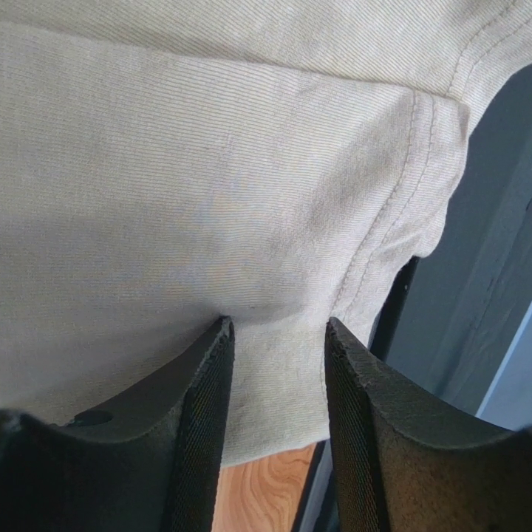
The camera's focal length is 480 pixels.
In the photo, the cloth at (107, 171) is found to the left of the gripper.
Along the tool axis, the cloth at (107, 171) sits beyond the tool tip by 0.5 centimeters.
